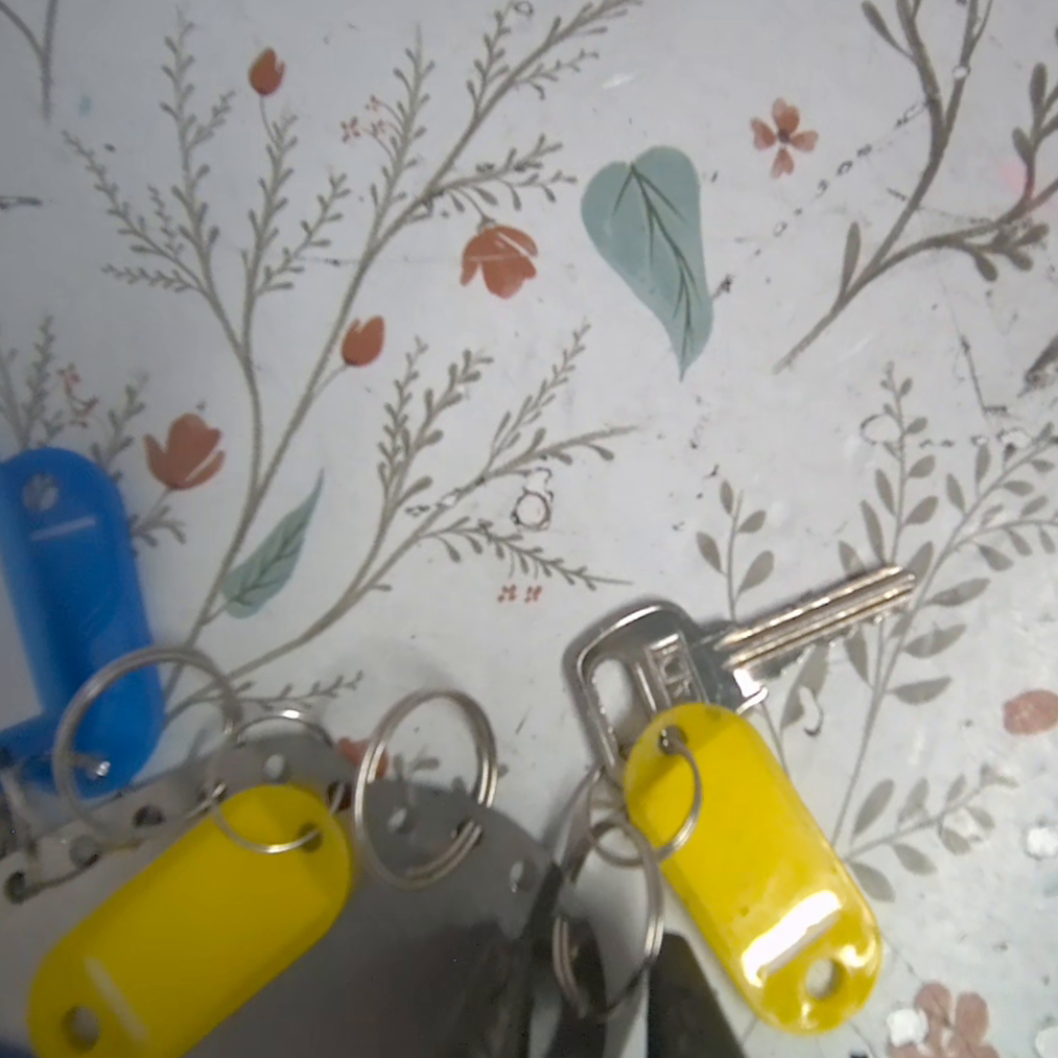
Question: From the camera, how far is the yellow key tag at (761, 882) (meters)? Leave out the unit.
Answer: 0.099

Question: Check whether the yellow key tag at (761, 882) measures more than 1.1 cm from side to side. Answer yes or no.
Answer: yes

